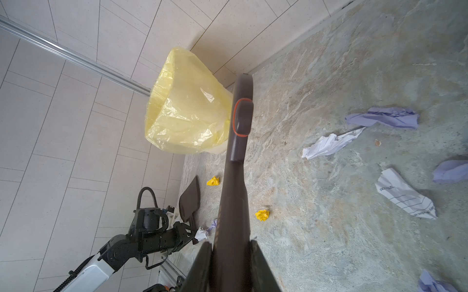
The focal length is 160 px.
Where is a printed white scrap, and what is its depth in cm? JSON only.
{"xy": [392, 187], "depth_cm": 24.6}
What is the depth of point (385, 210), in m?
0.254
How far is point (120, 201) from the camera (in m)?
0.740
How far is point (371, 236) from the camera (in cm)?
25.9
